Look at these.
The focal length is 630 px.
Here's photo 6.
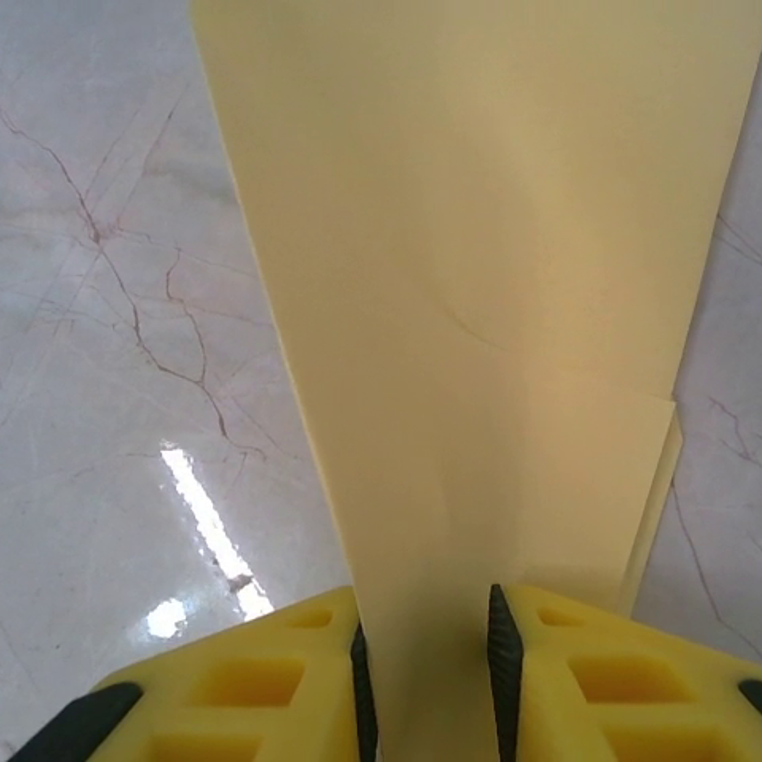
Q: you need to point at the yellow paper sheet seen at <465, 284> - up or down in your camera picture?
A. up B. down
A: A
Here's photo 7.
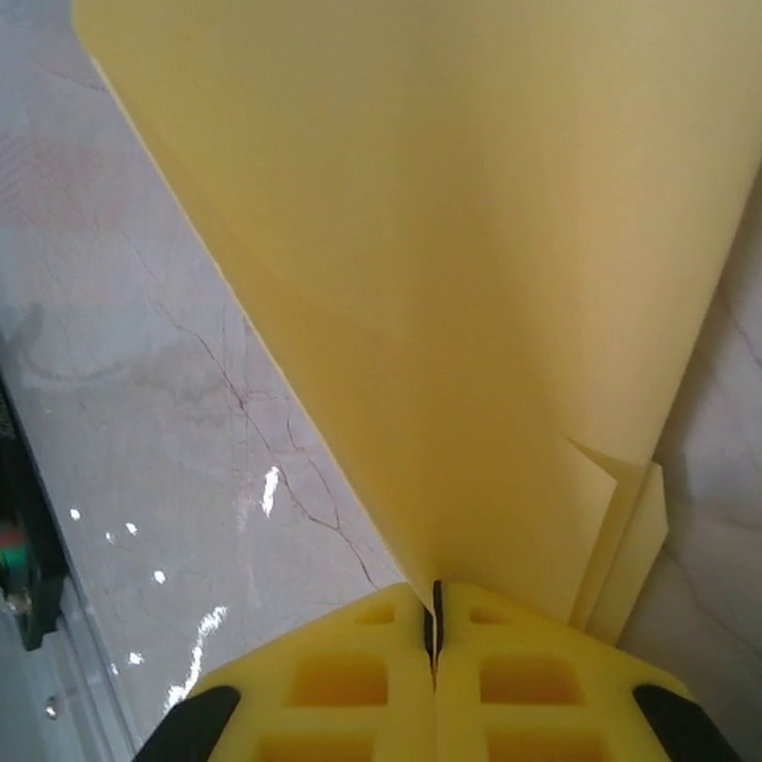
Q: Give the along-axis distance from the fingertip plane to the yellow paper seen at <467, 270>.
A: 0.018 m
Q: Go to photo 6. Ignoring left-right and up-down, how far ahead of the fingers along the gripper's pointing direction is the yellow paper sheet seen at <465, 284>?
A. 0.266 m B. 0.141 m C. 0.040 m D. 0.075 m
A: C
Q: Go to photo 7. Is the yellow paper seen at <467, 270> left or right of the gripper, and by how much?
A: Right by 0.004 m
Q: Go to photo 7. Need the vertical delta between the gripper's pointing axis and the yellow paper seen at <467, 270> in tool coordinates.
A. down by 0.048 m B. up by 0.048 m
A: B
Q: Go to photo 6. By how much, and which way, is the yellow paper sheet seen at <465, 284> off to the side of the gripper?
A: Right by 0.005 m
